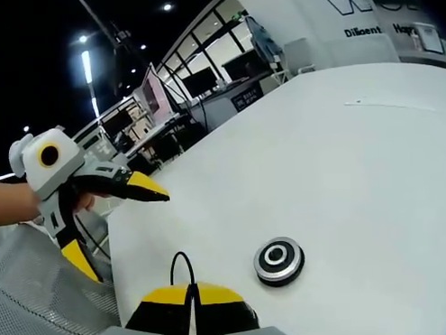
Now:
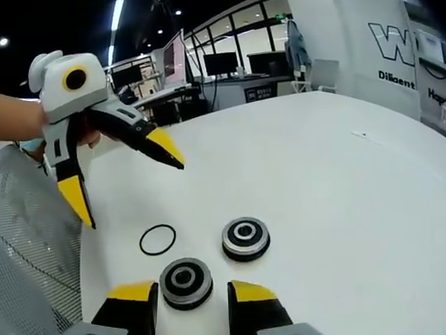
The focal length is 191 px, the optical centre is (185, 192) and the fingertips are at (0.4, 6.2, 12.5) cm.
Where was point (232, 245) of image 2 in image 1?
[266, 273]
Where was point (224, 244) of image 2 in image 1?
[259, 273]
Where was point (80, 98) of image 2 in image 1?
[60, 171]
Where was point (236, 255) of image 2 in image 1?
[273, 282]
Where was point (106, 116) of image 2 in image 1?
[89, 177]
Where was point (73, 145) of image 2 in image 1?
[68, 213]
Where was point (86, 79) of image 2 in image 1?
[58, 152]
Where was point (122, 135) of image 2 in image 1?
[109, 190]
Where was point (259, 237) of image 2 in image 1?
[292, 257]
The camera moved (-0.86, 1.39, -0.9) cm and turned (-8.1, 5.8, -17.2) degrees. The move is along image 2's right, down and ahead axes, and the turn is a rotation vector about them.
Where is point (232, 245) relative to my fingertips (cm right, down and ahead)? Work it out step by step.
Match in image 1: (266, 273)
Lens distortion: too large to triangulate
Estimated depth ≈ 15.4 cm
Right of the camera ≈ 3.9 cm
Down from the camera ≈ 4.4 cm
From the fingertips = (right, down, depth) - fingertips = (3.9, 4.4, 15.4) - (0.4, 6.2, 12.5) = (3.5, -1.8, 2.9) cm
Would closing now pinch that exact spot? no
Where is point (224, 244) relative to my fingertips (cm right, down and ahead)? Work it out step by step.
Match in image 1: (259, 273)
Lens distortion: too large to triangulate
Estimated depth ≈ 16.1 cm
Right of the camera ≈ 3.4 cm
Down from the camera ≈ 4.5 cm
From the fingertips = (right, down, depth) - fingertips = (3.4, 4.5, 16.1) - (0.4, 6.2, 12.5) = (3.0, -1.7, 3.6) cm
Would closing now pinch that exact spot? no
